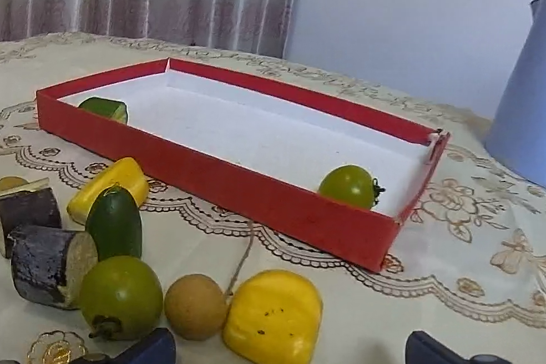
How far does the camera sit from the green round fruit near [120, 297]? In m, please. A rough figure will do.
0.14m.

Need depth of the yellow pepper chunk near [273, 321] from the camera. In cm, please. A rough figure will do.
16cm.

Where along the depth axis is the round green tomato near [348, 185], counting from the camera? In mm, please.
246mm.

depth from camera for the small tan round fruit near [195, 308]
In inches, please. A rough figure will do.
6in.

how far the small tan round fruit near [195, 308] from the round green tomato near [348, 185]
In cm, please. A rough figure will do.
13cm.

